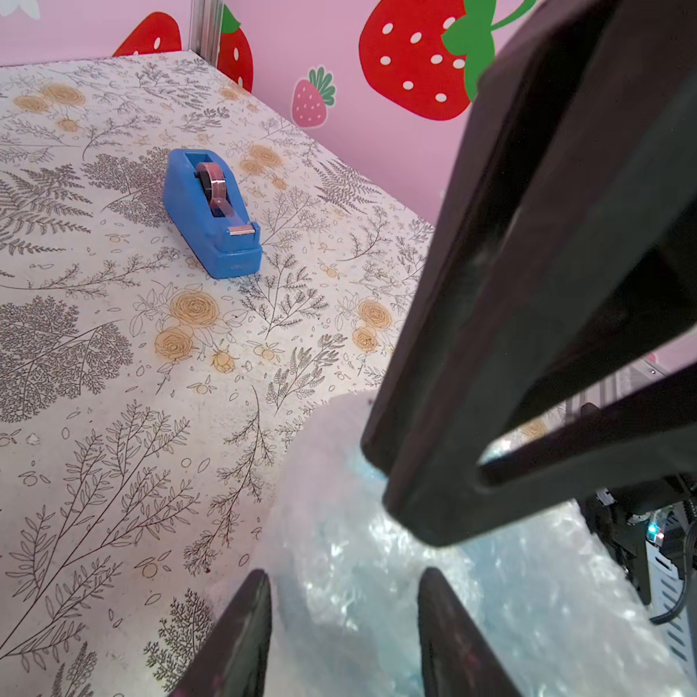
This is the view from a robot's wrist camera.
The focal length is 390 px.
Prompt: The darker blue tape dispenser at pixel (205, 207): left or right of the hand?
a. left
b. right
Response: a

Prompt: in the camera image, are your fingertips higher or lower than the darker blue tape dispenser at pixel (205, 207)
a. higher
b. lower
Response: b

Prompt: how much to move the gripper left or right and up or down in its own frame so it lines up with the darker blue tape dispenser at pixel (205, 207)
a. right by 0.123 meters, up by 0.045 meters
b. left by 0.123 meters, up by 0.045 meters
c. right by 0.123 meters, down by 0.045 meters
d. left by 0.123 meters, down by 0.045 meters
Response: b

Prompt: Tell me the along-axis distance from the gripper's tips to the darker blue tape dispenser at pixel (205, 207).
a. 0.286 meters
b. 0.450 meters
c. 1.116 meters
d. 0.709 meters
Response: a

